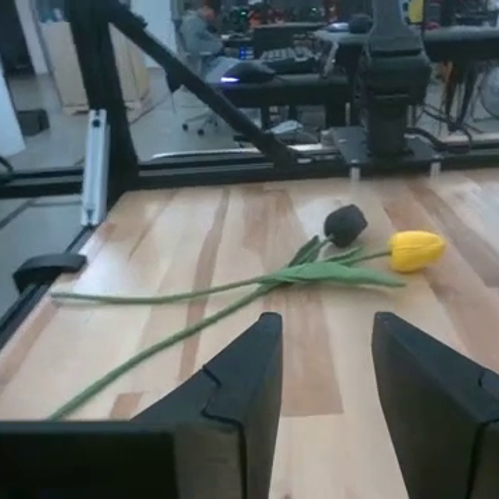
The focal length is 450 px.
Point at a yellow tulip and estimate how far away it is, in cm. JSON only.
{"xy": [415, 244], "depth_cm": 36.6}
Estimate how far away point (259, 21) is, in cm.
365.8
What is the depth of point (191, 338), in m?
0.316
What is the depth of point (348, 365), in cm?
28.4
